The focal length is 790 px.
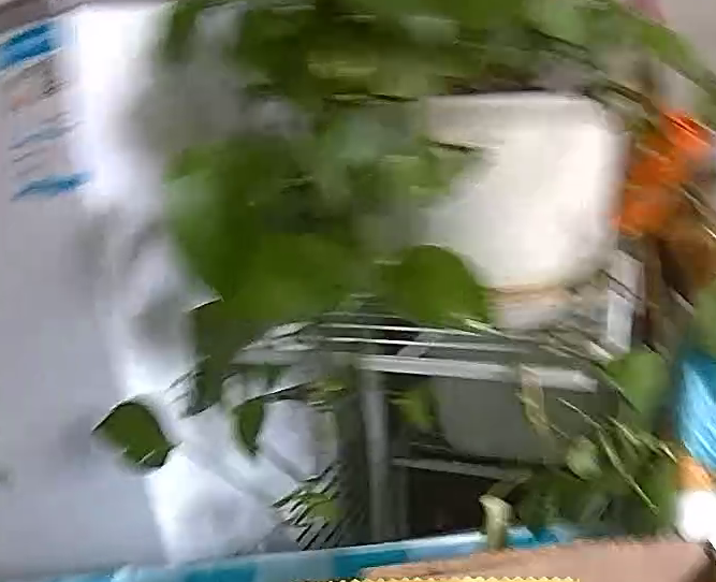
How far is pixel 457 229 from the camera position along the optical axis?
456mm

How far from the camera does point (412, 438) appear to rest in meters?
0.795

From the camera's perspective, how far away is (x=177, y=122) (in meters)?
0.553

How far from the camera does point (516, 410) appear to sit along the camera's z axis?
2.401ft

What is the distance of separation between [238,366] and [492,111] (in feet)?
0.711

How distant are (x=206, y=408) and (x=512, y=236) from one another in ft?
0.873

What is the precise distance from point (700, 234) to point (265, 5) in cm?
32.7

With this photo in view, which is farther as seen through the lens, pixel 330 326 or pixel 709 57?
pixel 709 57

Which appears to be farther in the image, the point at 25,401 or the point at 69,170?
the point at 25,401

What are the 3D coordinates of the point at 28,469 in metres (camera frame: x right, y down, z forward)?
(-0.264, 0.130, 0.588)

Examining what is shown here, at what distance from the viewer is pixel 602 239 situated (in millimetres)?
517

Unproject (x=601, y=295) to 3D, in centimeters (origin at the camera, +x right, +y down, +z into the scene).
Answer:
(15.1, 0.0, 48.7)

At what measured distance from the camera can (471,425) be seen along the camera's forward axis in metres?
0.762

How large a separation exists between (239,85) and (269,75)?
0.685 ft

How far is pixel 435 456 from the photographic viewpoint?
2.558 ft

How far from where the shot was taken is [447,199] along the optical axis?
1.432 ft

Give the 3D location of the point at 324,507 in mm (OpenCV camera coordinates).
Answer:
(-23, 141, 511)

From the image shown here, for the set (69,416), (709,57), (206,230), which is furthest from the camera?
(709,57)

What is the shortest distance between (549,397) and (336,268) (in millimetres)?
146

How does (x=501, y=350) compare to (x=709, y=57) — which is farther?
(x=709, y=57)

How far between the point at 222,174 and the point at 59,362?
8.37 inches

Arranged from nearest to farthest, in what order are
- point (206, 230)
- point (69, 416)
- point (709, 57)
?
point (206, 230) < point (69, 416) < point (709, 57)

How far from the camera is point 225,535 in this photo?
618 mm
